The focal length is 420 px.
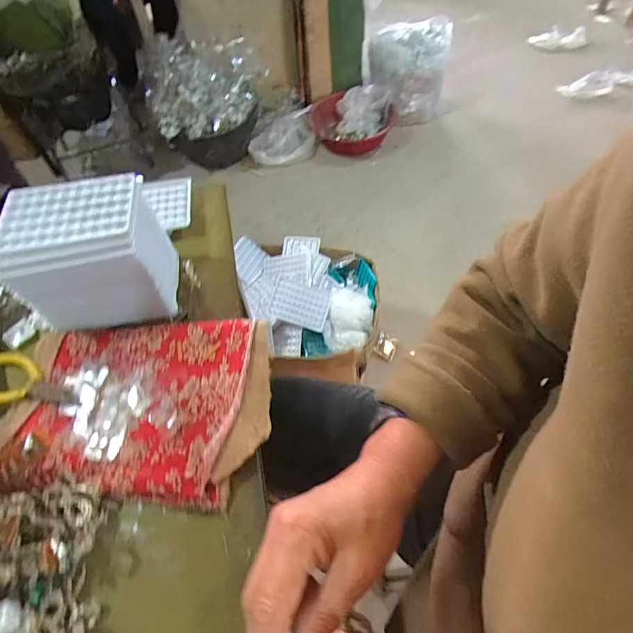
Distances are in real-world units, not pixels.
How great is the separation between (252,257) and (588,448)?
926mm

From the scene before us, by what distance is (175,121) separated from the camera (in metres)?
1.490

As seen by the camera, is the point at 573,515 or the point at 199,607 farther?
the point at 199,607

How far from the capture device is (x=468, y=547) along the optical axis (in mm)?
345

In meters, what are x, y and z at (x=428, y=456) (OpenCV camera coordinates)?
(0.077, 0.096, 0.290)

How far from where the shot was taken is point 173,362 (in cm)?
40.8

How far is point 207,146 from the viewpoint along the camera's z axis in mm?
1612

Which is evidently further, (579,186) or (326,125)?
(326,125)

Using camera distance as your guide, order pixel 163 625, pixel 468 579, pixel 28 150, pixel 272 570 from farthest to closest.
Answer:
pixel 28 150 → pixel 468 579 → pixel 163 625 → pixel 272 570

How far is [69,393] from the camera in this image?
0.392 m

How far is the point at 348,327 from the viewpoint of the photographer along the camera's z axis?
924 mm

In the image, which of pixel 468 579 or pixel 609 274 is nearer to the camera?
pixel 609 274

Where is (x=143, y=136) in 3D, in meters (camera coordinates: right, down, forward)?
(-0.737, -0.766, 1.796)

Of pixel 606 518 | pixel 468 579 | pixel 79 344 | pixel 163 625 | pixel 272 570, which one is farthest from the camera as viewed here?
pixel 79 344

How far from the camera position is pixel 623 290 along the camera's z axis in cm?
17.0

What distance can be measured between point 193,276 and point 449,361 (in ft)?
0.964

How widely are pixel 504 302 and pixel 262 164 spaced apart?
155.7 cm

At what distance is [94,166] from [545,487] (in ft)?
6.523

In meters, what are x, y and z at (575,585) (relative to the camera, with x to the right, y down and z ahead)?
(0.109, 0.113, 0.177)

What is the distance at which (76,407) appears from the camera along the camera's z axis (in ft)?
1.261

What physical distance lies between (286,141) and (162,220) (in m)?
1.309

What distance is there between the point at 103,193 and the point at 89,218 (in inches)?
1.25

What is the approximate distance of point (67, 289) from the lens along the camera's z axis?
1.314 ft
